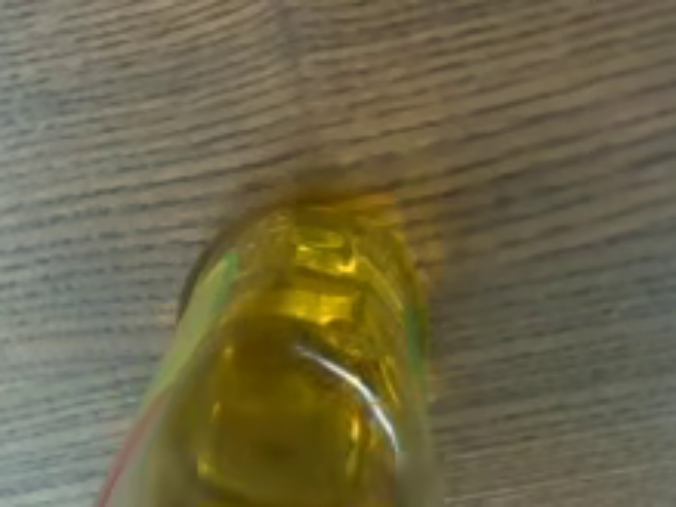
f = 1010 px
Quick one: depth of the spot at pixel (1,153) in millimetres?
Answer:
181 millimetres
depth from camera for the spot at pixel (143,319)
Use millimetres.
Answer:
190 millimetres
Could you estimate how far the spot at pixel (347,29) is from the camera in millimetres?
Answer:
173 millimetres
